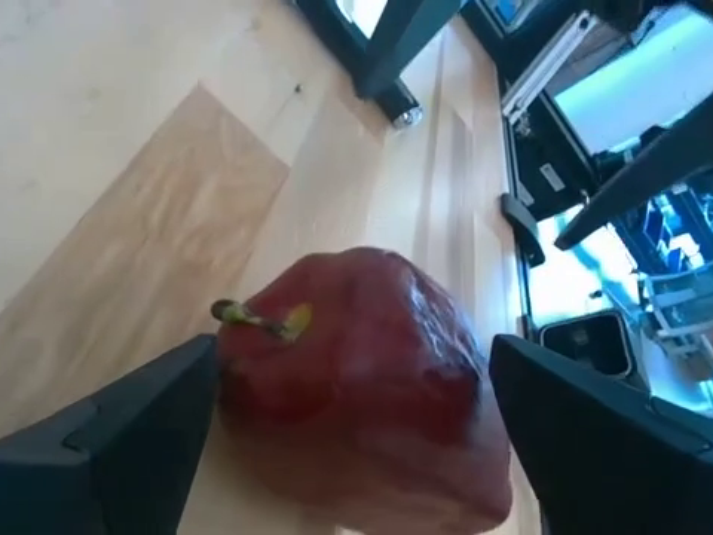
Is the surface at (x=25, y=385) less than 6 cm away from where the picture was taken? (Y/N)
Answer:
N.
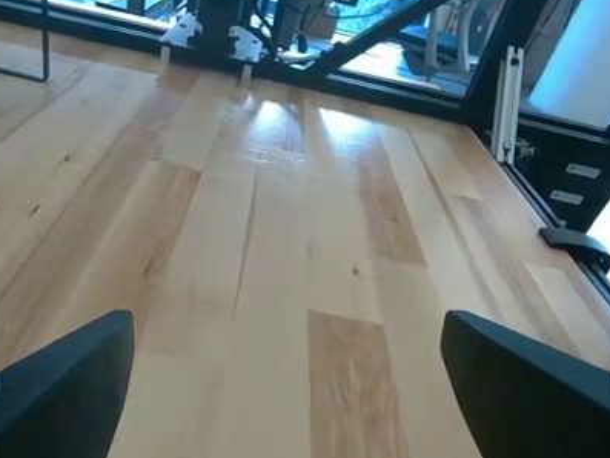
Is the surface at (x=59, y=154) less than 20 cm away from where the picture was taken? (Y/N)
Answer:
N.
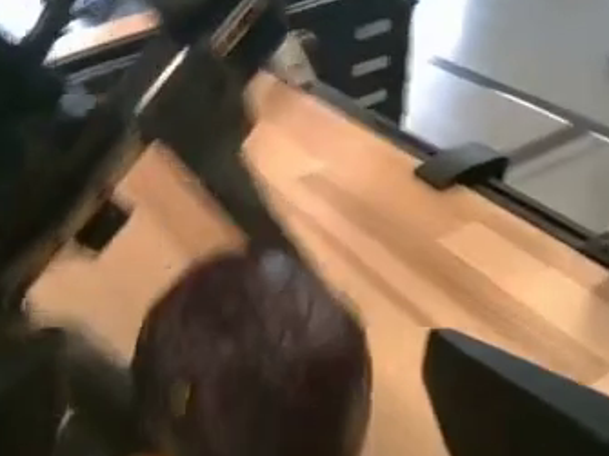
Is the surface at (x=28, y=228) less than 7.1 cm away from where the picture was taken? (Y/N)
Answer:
N.
